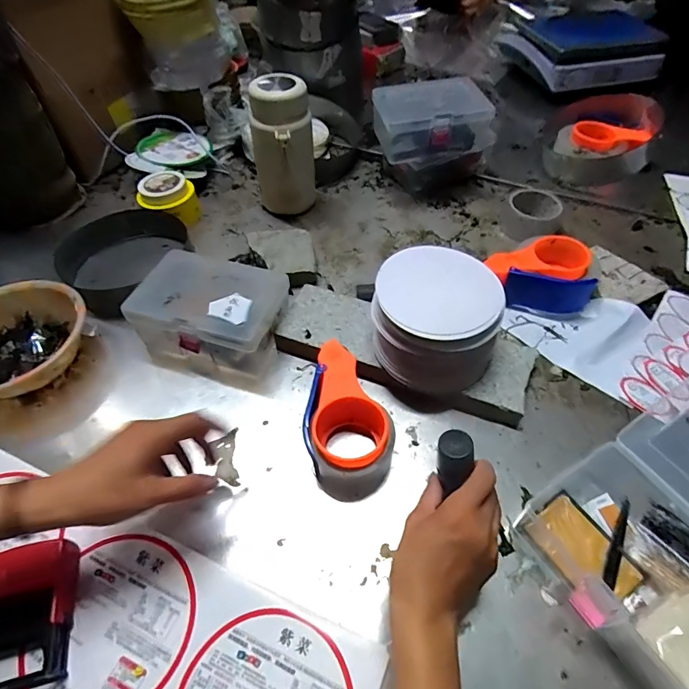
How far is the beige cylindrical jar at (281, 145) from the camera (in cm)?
71.1
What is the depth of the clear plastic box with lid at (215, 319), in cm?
58.2
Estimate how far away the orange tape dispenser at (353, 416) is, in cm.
49.4
